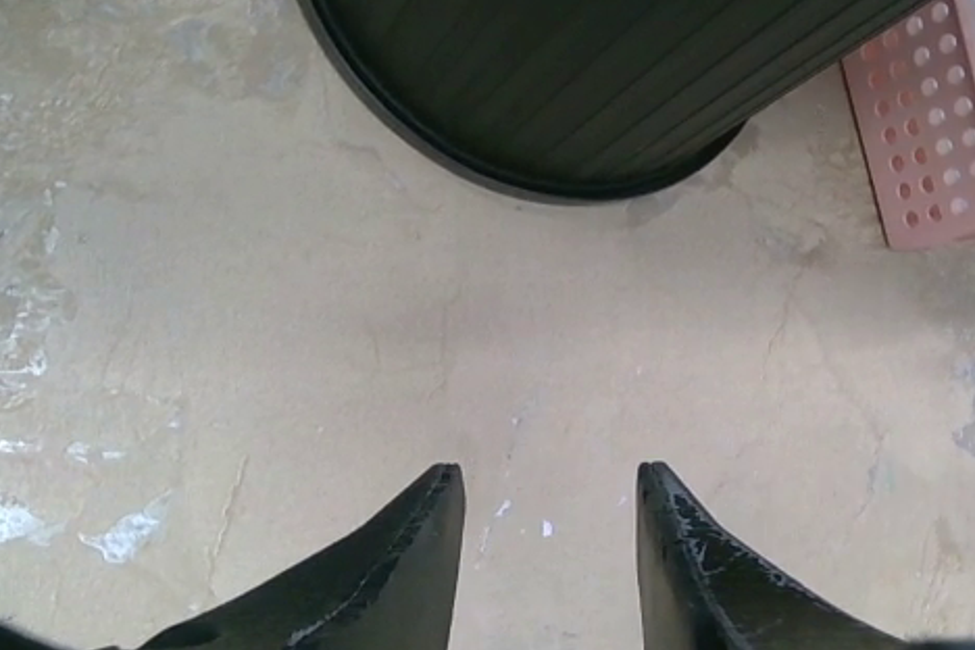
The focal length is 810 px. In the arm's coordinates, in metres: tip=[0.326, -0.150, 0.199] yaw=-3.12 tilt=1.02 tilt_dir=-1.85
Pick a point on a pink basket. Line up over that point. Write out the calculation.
Pink basket: at (948, 130)
Spot straight below the gripper: (359, 459)
Offset right in the picture ≈ 0.254 m
Offset up in the picture ≈ 0.155 m
Picture right, in the arm's axes = (cos(yaw), sin(yaw)) = (cos(-3.12), sin(-3.12)) = (-1.000, -0.022)
Picture up, in the arm's axes = (-sin(yaw), cos(yaw)) = (0.022, -1.000)
Move = offset right · picture right + offset up · picture up = 0.254 · (-1.000, -0.022) + 0.155 · (0.022, -1.000) = (-0.251, -0.161) m
Target = tip + move = (0.326, -0.150) + (-0.251, -0.161) = (0.075, -0.311) m
Length of the move = √((-0.251)² + (-0.161)²) = 0.298 m
Already lined up (within 0.02 m)? 0.298 ≥ 0.02, so no
